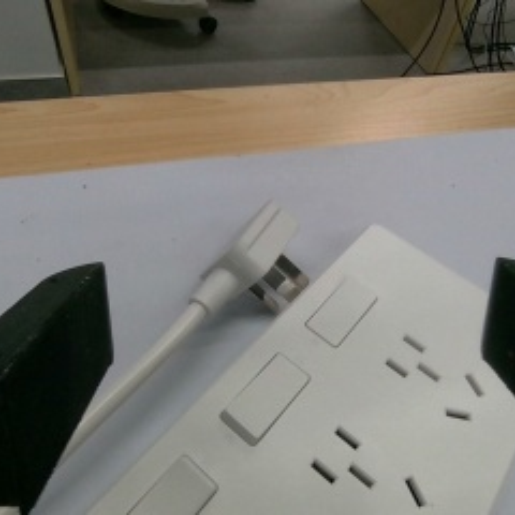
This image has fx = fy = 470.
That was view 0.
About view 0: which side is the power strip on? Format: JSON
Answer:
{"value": "right"}
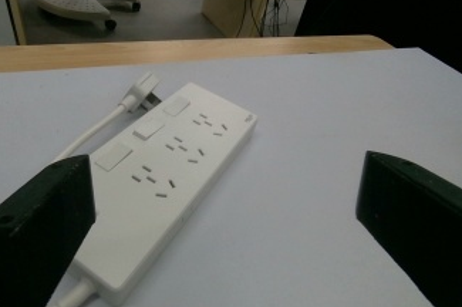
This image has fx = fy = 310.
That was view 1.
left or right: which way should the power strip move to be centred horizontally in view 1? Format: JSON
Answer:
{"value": "right"}
